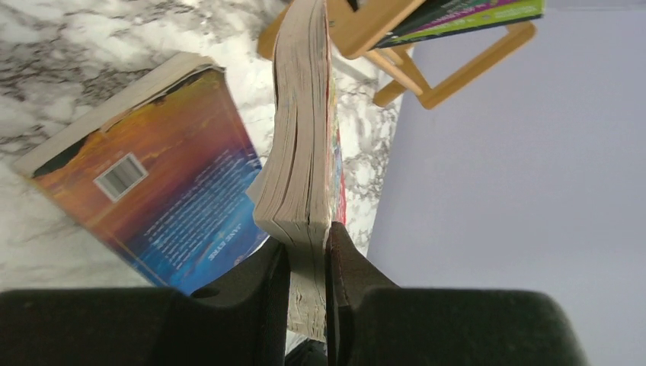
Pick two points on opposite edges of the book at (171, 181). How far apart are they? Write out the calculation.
True size ≈ 14.7 cm
Edge pixels: (94, 234), (246, 132)
Size in pixels = sqrt((246 - 94)^2 + (234 - 132)^2) = 183 px
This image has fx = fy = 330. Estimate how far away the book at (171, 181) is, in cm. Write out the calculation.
Distance = focal length * true size / size in pixels = 330 * 14.7 / 183 = 26.5 cm
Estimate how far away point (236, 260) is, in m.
0.359
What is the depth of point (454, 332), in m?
0.031
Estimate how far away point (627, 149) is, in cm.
62.7
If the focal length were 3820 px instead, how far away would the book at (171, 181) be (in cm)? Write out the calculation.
Distance = focal length * true size / size in pixels = 3820 * 14.7 / 183 = 306.9 cm
